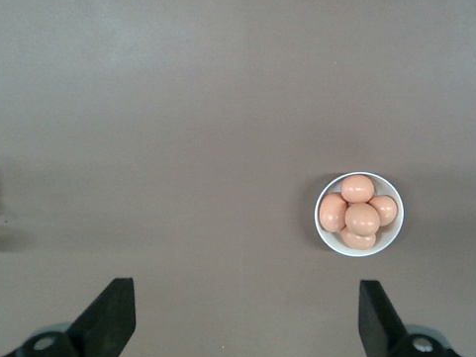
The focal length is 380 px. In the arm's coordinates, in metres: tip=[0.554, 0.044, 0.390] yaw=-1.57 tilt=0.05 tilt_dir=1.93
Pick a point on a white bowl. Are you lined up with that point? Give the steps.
White bowl: pixel (397, 218)
Going straight down, the gripper lands at: (277, 154)
Offset right in the picture ≈ 0.163 m
Offset up in the picture ≈ -0.082 m
Picture right, in the arm's axes = (cos(yaw), sin(yaw)) = (cos(-1.57), sin(-1.57)) = (0.001, -1.000)
Picture up, in the arm's axes = (-sin(yaw), cos(yaw)) = (1.000, 0.001)
Move = offset right × picture right + offset up × picture up = 0.163 × (0.001, -1.000) + (-0.082) × (1.000, 0.001) = (-0.082, -0.163) m
New position = tip + move = (0.554, 0.044) + (-0.082, -0.163) = (0.472, -0.119) m
Length of the move = √((-0.082)² + (-0.163)²) = 0.182 m
Lined up (within 0.02 m)? 0.182 ≥ 0.02, so no
